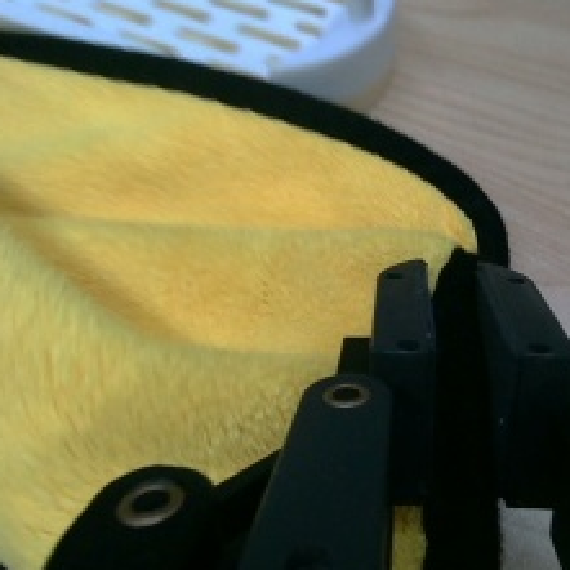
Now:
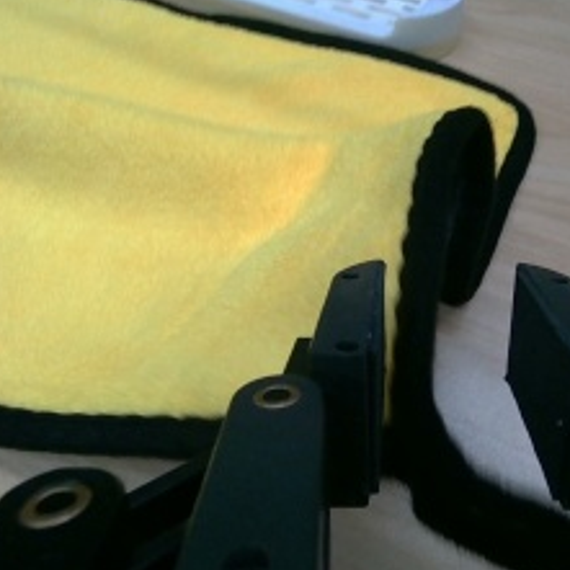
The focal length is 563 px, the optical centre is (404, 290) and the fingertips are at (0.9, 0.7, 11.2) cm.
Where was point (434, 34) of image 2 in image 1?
[348, 82]
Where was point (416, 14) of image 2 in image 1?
[315, 51]
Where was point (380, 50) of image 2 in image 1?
[267, 100]
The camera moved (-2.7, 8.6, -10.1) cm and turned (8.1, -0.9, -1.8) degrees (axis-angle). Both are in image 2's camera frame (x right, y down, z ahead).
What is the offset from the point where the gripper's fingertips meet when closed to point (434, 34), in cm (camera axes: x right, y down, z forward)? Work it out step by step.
In image 1: (348, 82)
Lens distortion: small
Without the rotation = (348, 82) rotated by (-8.1, 0.9, 1.8) degrees = (364, 167)
Disparity in y = 167 - 34 = 133 px
Pixels from centre = 167 - 290 = -123 px
Depth = (focal length · move down - pixels from centre · move ahead) / disparity = (563 · 8.6 - (-123) · (-10.1)) / 133 = (4841.8 - 1242.3) / 133 = 3599.5 / 133 = 27.1 cm
Right of the camera = (x - centre x) · depth / focal length = (434 - 404) · 27.1 / 563 = 1.4 cm
Down from the camera = (y - centre y) · depth / focal length = (34 - 290) · 27.1 / 563 = -12.3 cm
Offset = (right, down, depth) - fingertips = (1.4, -12.3, 27.1) - (0.9, 0.7, 11.2) = (0.5, -13.0, 15.9) cm
Is that point where the fingertips would close? no
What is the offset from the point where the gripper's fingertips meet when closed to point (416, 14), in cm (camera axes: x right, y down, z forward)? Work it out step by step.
In image 1: (315, 51)
Lens distortion: small
Without the rotation = (315, 51) rotated by (-8.1, 0.9, 1.8) degrees = (334, 138)
Disparity in y = 138 - 14 = 124 px
Pixels from centre = 138 - 290 = -152 px
Depth = (focal length · move down - pixels from centre · move ahead) / disparity = (563 · 8.6 - (-152) · (-10.1)) / 124 = (4841.8 - 1535.2) / 124 = 3306.6 / 124 = 26.7 cm
Right of the camera ≈ 0.6 cm
Down from the camera ≈ -13.2 cm
Offset = (right, down, depth) - fingertips = (0.6, -13.2, 26.7) - (0.9, 0.7, 11.2) = (-0.3, -13.9, 15.5) cm
Is that point where the fingertips would close? no
